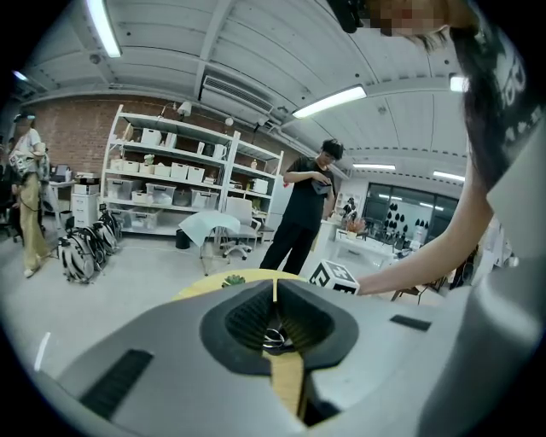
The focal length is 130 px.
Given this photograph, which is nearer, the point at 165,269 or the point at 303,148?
the point at 165,269

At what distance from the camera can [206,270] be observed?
55.68 inches

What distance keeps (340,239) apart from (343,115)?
2353 millimetres

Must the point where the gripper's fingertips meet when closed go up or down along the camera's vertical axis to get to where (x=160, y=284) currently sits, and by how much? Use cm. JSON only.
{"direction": "down", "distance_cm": 64.0}

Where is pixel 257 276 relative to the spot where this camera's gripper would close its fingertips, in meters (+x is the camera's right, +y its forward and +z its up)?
(-0.072, 0.366, -0.180)

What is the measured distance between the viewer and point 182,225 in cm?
123.6

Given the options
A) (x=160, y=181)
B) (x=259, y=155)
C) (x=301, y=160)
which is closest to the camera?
(x=301, y=160)

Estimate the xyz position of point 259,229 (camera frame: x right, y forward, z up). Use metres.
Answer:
(-0.245, 2.253, -0.203)

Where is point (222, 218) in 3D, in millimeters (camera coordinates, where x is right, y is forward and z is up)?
(-597, 1435, -4)

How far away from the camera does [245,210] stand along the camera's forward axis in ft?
7.105

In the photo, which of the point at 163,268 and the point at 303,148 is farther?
the point at 303,148

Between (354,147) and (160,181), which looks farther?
(354,147)

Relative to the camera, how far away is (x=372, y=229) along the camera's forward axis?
4170 mm

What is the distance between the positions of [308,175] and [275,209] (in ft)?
5.681

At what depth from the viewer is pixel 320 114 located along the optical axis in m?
2.085

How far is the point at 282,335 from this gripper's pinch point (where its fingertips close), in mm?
254

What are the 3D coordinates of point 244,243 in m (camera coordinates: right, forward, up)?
(-0.559, 2.401, -0.498)

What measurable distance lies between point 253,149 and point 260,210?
1.243m

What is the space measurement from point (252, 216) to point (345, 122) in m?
2.709

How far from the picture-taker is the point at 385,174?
3627 millimetres

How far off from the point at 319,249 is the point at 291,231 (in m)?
2.105

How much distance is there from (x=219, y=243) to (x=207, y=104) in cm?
270.5

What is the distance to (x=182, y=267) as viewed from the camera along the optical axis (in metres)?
1.351

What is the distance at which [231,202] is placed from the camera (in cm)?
206.2

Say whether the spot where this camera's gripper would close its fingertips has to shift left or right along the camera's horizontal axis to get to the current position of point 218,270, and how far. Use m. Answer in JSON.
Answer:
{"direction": "left", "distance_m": 0.715}

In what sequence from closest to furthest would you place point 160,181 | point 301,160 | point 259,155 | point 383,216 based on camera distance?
point 301,160 → point 160,181 → point 259,155 → point 383,216

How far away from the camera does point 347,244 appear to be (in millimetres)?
1147
